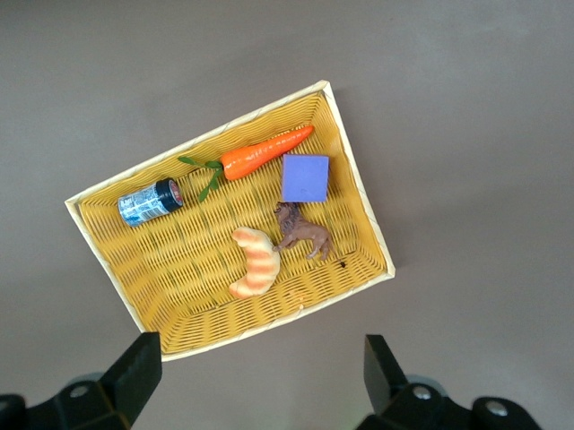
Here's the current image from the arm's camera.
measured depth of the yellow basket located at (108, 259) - 20 inches
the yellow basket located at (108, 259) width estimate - 15 inches
